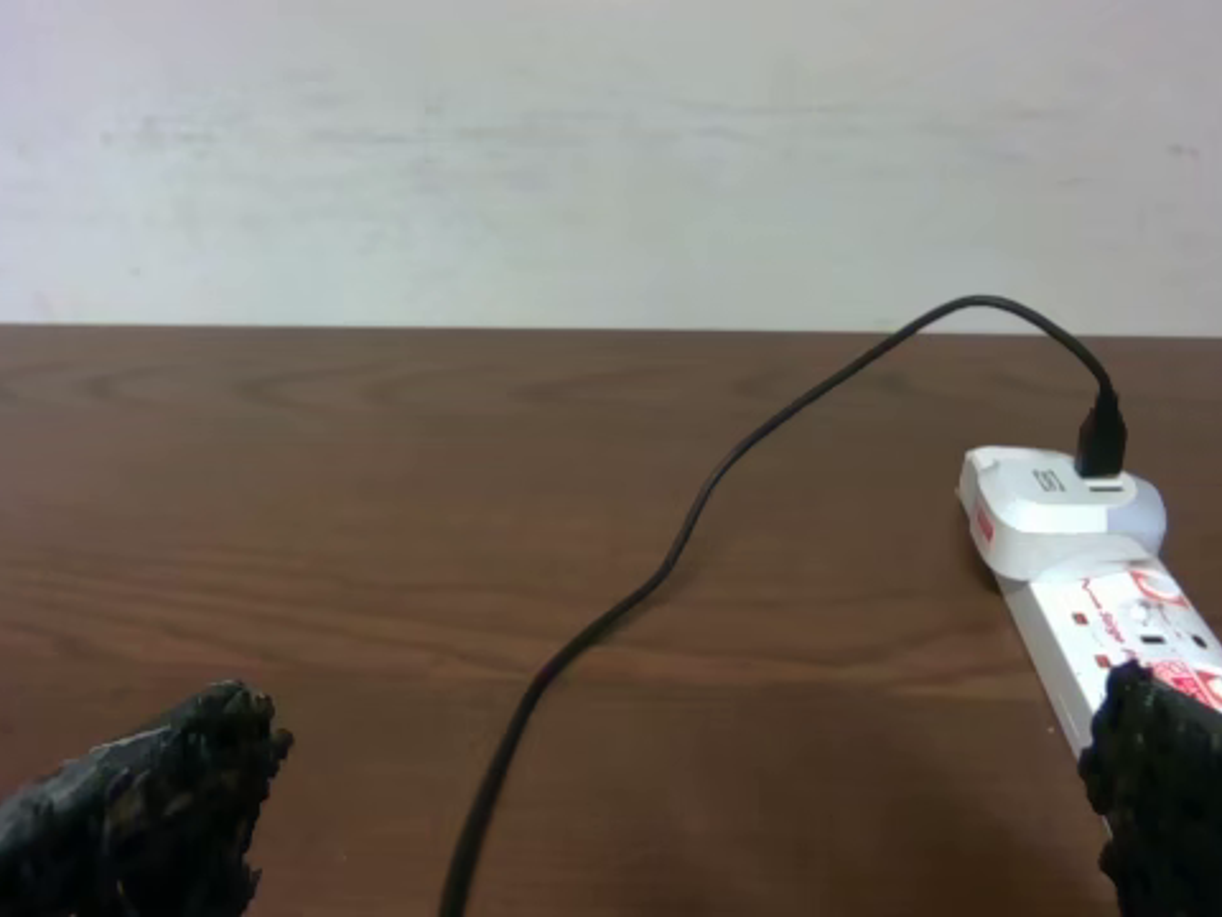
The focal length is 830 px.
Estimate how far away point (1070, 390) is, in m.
0.52
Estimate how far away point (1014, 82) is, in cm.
52.9
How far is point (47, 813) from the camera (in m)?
0.07
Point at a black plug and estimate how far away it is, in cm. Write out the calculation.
Location: (1103, 441)
Edge pixels: (1097, 476), (1109, 390)
Span in the image = sqrt((1109 - 1097)**2 + (476 - 390)**2) = 87 px
Actual span ~ 3.6 cm
Distance = focal length * actual span / span in the image = 830 * 3.6 / 87 = 34.3 cm
